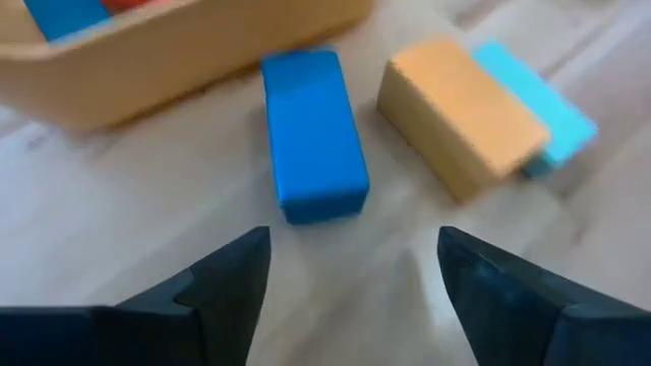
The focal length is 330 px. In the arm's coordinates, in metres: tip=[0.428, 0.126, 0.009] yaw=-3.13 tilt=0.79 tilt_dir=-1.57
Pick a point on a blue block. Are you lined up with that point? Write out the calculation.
Blue block: pixel (312, 137)
Where the gripper would land if lowered straight down: (354, 256)
Offset right in the image ≈ -0.016 m
Offset up in the image ≈ 0.033 m
Image right, in the arm's axes = (cos(yaw), sin(yaw)) = (cos(-3.13), sin(-3.13)) = (-1.000, -0.012)
Image up, in the arm's axes = (-sin(yaw), cos(yaw)) = (0.012, -1.000)
Move = offset right · image right + offset up · image up = -0.016 · (-1.000, -0.012) + 0.033 · (0.012, -1.000) = (0.016, -0.033) m
Goal = tip + move = (0.428, 0.126) + (0.016, -0.033) = (0.444, 0.093) m
Length of the move = √(0.016² + (-0.033)²) = 0.037 m
Lined up (within 0.02 m)? 0.037 ≥ 0.02, so no
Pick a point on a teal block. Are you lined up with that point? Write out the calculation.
Teal block: pixel (538, 102)
Where the gripper would land if lowered straight down: (354, 256)
Offset right in the image ≈ 0.077 m
Offset up in the image ≈ 0.059 m
Image right, in the arm's axes = (cos(yaw), sin(yaw)) = (cos(-3.13), sin(-3.13)) = (-1.000, -0.012)
Image up, in the arm's axes = (-sin(yaw), cos(yaw)) = (0.012, -1.000)
Move = offset right · image right + offset up · image up = 0.077 · (-1.000, -0.012) + 0.059 · (0.012, -1.000) = (-0.076, -0.060) m
Goal = tip + move = (0.428, 0.126) + (-0.076, -0.060) = (0.352, 0.066) m
Length of the move = √((-0.076)² + (-0.060)²) = 0.097 m
Lined up (within 0.02 m)? 0.097 ≥ 0.02, so no
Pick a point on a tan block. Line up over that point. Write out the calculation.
Tan block: pixel (463, 116)
Where the gripper would land if lowered straight down: (354, 256)
Offset right in the image ≈ 0.037 m
Offset up in the image ≈ 0.042 m
Image right, in the arm's axes = (cos(yaw), sin(yaw)) = (cos(-3.13), sin(-3.13)) = (-1.000, -0.012)
Image up, in the arm's axes = (-sin(yaw), cos(yaw)) = (0.012, -1.000)
Move = offset right · image right + offset up · image up = 0.037 · (-1.000, -0.012) + 0.042 · (0.012, -1.000) = (-0.036, -0.042) m
Goal = tip + move = (0.428, 0.126) + (-0.036, -0.042) = (0.392, 0.084) m
Length of the move = √((-0.036)² + (-0.042)²) = 0.055 m
Lined up before the move (within 0.02 m)? 0.055 ≥ 0.02, so no
